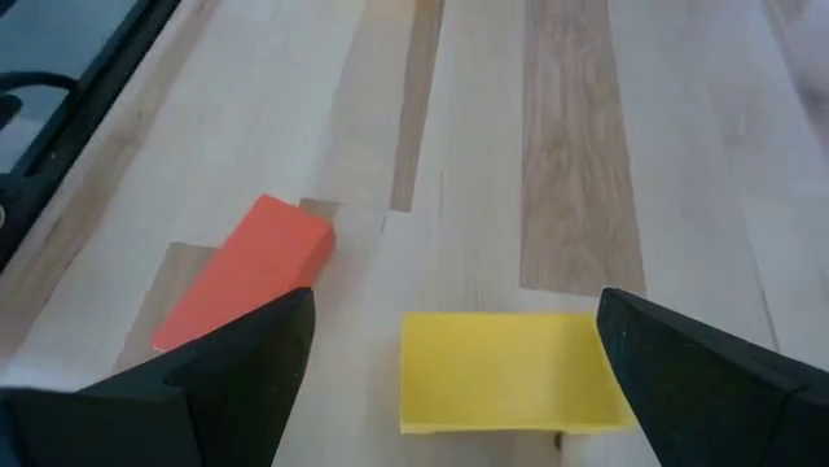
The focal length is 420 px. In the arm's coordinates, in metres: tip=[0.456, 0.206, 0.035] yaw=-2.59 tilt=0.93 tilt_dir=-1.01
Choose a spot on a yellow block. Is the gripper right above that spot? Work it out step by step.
Yellow block: at (505, 371)
Spot straight below the gripper: (457, 318)
Error right in the image ≈ 0.012 m
Error up in the image ≈ -0.015 m
Image right, in the arm's axes = (cos(yaw), sin(yaw)) = (cos(-2.59), sin(-2.59)) = (-0.852, -0.524)
Image up, in the arm's axes = (-sin(yaw), cos(yaw)) = (0.524, -0.852)
Move = error right × image right + error up × image up = 0.012 × (-0.852, -0.524) + (-0.015) × (0.524, -0.852) = (-0.018, 0.006) m
Goal = tip + move = (0.456, 0.206) + (-0.018, 0.006) = (0.438, 0.212) m
Length of the move = √((-0.018)² + 0.006²) = 0.019 m
Lined up (within 0.02 m)? 0.019 < 0.02, so yes
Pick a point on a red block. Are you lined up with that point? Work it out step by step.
Red block: at (246, 276)
Spot straight below the gripper: (457, 318)
Error right in the image ≈ -0.066 m
Error up in the image ≈ 0.017 m
Image right, in the arm's axes = (cos(yaw), sin(yaw)) = (cos(-2.59), sin(-2.59)) = (-0.852, -0.524)
Image up, in the arm's axes = (-sin(yaw), cos(yaw)) = (0.524, -0.852)
Move = error right × image right + error up × image up = -0.066 × (-0.852, -0.524) + 0.017 × (0.524, -0.852) = (0.065, 0.020) m
Goal = tip + move = (0.456, 0.206) + (0.065, 0.020) = (0.521, 0.226) m
Length of the move = √(0.065² + 0.020²) = 0.068 m
Lined up (within 0.02 m)? 0.068 ≥ 0.02, so no
